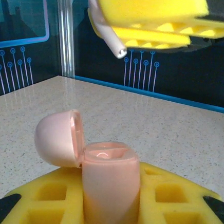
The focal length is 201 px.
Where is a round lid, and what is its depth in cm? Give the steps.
Position in the image: (58, 138)
Endpoints: (59, 112), (59, 166)
Apparent size = 166 - 112 = 54 px
Real size ≈ 1.8 cm
Depth = focal length * real size / apparent size = 201 * 1.8 / 54 = 6.7 cm
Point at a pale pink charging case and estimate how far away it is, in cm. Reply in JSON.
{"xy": [109, 183], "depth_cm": 5.9}
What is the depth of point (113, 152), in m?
0.074
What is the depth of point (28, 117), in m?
0.489
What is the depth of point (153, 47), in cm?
12.5
